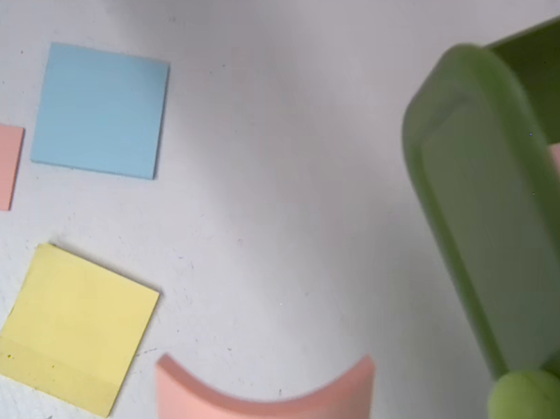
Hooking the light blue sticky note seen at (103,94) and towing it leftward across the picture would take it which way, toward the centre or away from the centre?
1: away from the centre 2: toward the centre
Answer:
1
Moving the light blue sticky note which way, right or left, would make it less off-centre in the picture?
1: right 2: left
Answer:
1
